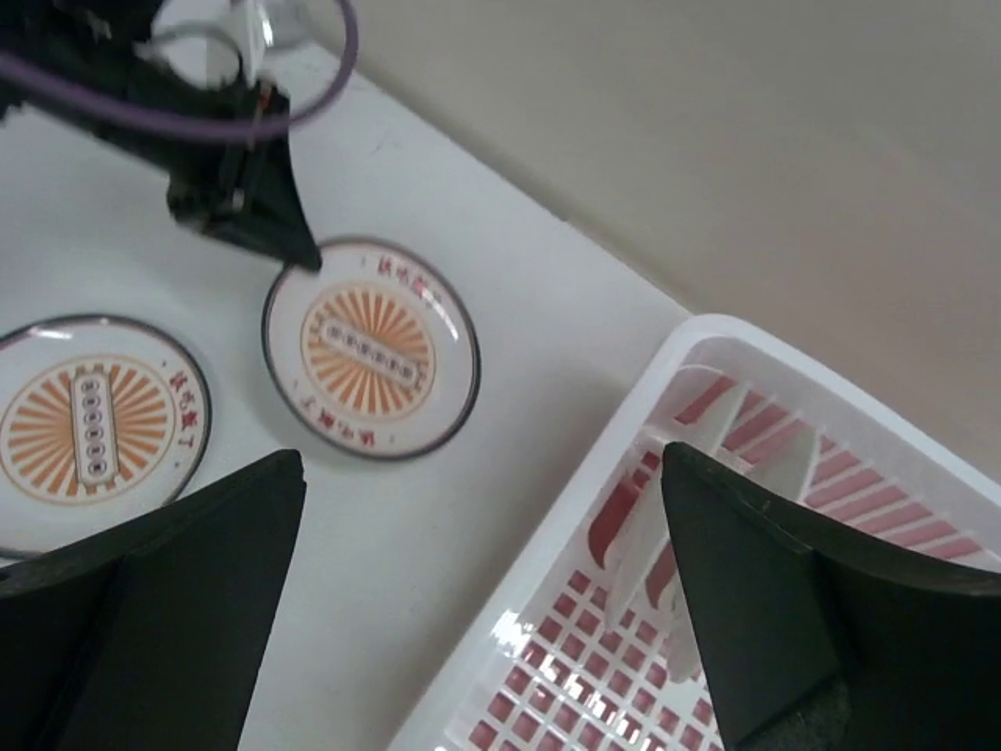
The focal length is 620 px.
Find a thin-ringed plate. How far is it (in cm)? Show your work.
Position in the image: (369, 337)
Edges: (321, 271), (436, 448)
Span in pixels = √((436 − 321)² + (448 − 271)²) = 211 px
Actual span ≈ 16.1 cm
Depth = focal length × actual span / span in pixels = 620 × 16.1 / 211 = 47.3 cm
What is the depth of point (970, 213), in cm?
39.3
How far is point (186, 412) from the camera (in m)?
0.45
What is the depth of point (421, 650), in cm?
41.8
